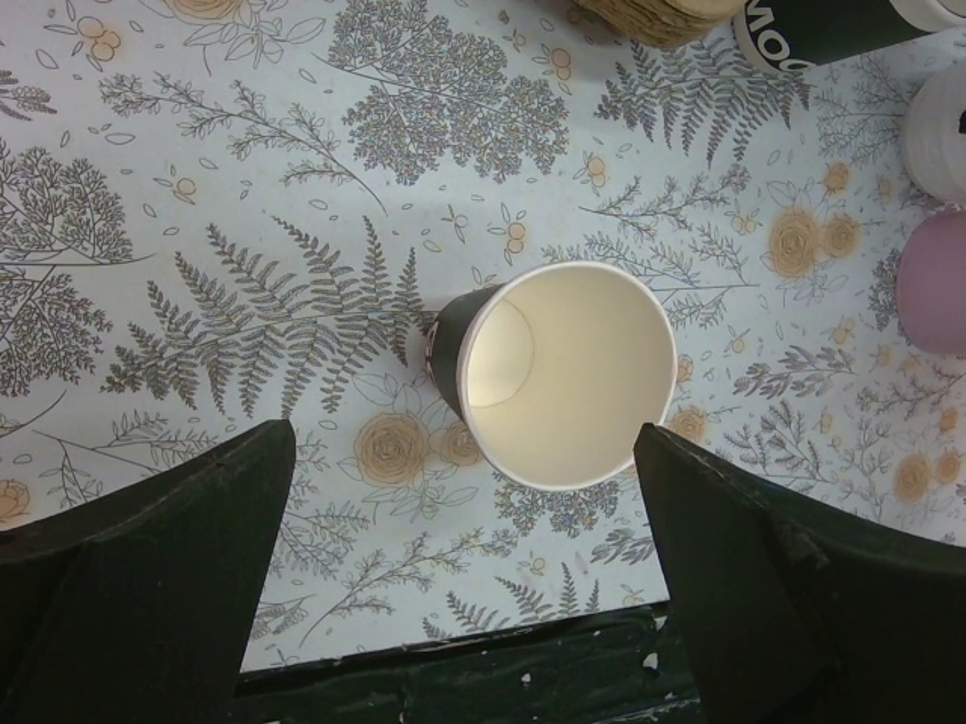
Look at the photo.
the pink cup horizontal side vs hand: right
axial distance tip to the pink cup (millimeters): 217
